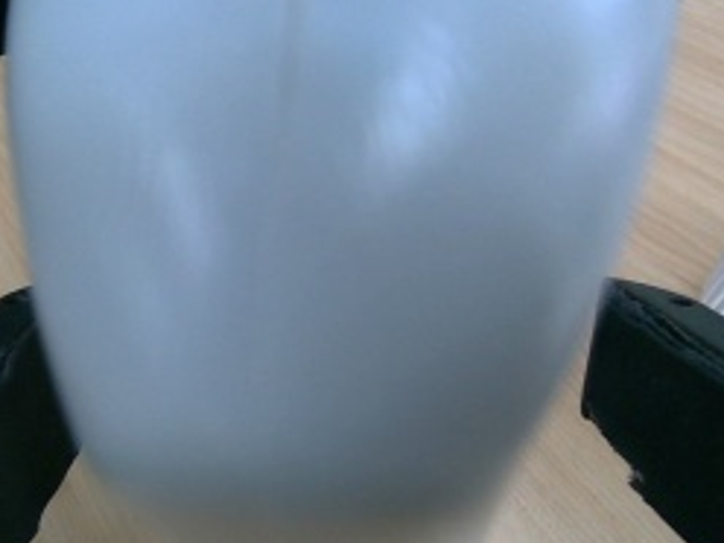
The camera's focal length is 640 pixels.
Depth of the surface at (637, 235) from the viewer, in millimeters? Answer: 293
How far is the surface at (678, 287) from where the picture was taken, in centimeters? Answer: 27.6
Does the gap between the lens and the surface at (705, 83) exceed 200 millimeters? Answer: yes
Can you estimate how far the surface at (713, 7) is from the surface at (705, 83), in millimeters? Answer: 82
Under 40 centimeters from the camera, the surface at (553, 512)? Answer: yes
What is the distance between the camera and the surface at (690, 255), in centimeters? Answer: 28.7
